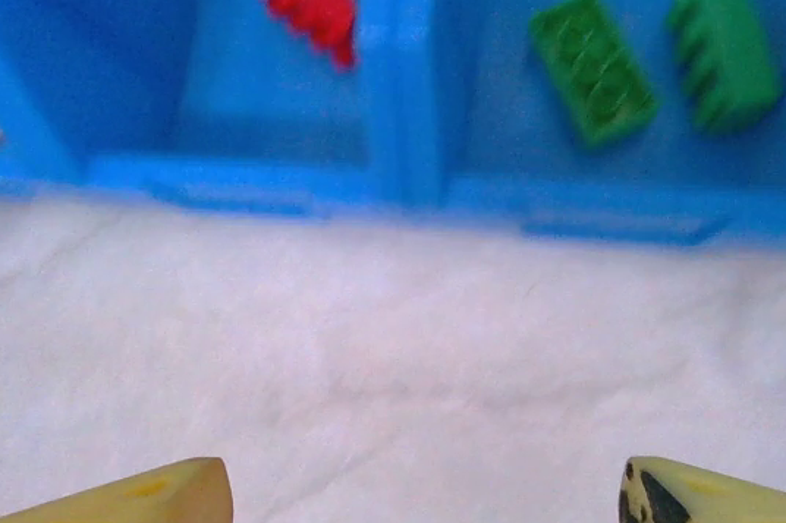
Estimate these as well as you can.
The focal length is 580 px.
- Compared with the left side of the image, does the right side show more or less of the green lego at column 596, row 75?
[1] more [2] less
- [1]
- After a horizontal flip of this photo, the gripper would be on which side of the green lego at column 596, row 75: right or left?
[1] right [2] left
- [1]
